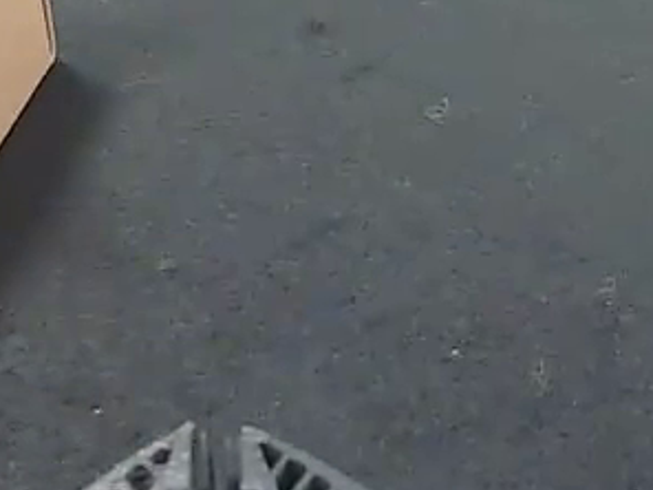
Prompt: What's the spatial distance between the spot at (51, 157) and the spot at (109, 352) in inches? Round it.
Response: ~3 in

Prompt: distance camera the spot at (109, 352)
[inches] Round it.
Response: ~10 in

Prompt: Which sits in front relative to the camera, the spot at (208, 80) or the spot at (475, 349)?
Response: The spot at (475, 349)

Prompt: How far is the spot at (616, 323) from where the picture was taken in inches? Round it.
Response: ~11 in

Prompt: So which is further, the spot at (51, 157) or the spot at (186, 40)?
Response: The spot at (186, 40)

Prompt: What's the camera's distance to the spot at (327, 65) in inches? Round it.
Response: ~14 in

